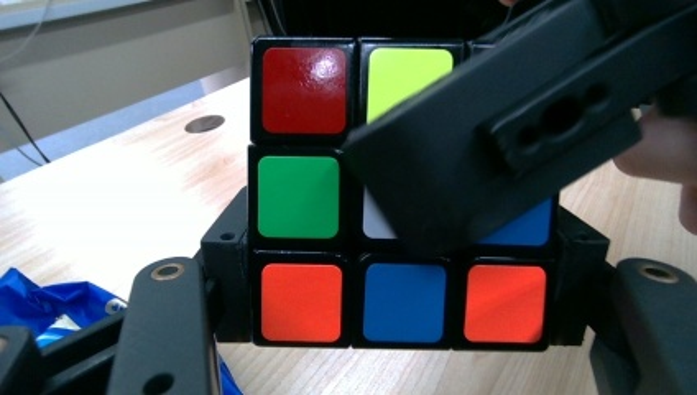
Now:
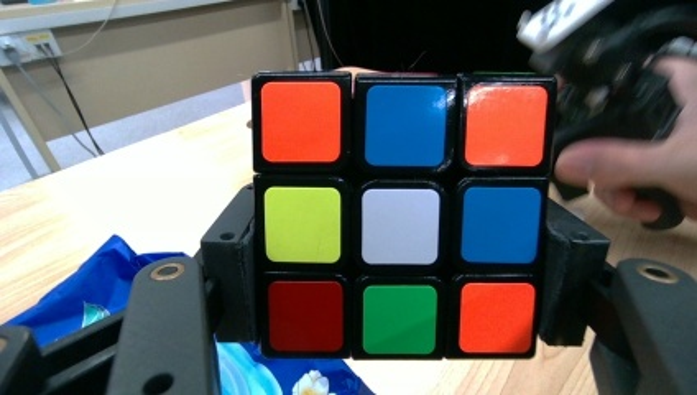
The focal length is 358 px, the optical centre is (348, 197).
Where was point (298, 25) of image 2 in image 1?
[253, 17]
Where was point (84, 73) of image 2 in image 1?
[21, 81]
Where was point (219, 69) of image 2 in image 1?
[173, 68]
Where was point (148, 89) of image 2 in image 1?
[98, 94]
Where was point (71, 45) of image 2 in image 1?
[3, 52]
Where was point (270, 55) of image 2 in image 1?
[226, 49]
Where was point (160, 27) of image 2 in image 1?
[103, 27]
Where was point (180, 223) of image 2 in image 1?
[104, 243]
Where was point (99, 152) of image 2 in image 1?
[47, 163]
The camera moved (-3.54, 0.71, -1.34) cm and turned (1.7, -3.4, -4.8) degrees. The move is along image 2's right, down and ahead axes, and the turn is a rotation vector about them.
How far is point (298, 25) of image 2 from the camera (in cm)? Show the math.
Same point in image 1: (253, 17)
Lens distortion: small
Corrected for the turn = (253, 17) rotated by (-1.7, 3.4, 4.8) degrees = (291, 26)
Disparity in x = 291 − 298 = -7 px, too small to triangulate
Depth ≈ 180.2 cm
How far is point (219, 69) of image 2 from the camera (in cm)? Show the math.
Same point in image 1: (173, 68)
Lens distortion: small
Corrected for the turn = (173, 68) rotated by (-1.7, 3.4, 4.8) degrees = (211, 70)
Disparity in x = 211 − 219 = -8 px, too small to triangulate
Depth ≈ 161.1 cm
